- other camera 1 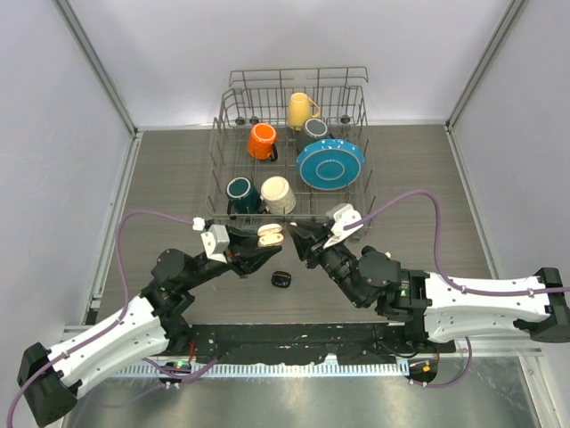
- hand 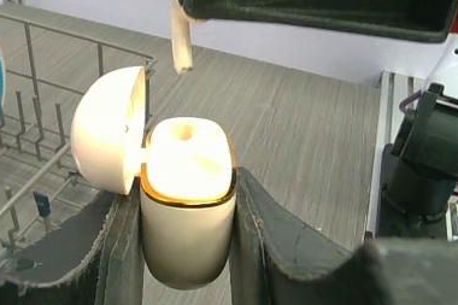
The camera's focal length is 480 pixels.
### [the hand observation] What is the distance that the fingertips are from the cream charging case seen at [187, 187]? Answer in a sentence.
It's 46 mm.

